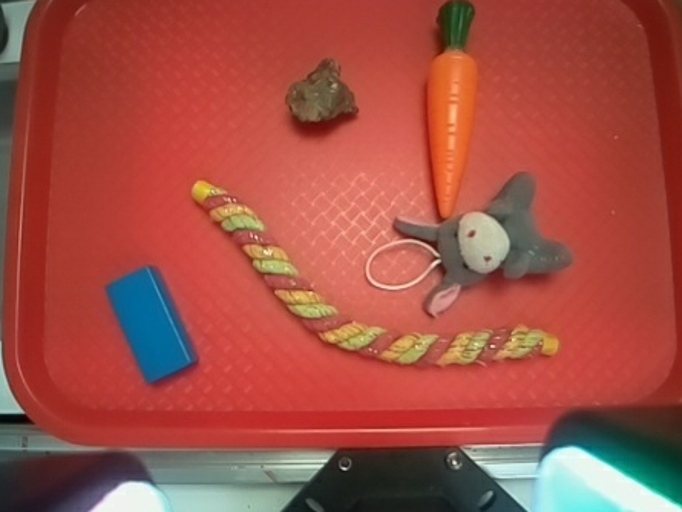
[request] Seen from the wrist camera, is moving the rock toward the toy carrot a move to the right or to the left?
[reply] right
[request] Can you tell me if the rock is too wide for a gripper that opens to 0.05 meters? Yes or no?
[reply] No
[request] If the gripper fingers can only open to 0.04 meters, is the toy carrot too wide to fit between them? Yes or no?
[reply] No
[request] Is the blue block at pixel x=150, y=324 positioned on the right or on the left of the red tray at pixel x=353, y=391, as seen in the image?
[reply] left
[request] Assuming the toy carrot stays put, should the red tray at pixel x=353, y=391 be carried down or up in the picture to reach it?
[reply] up
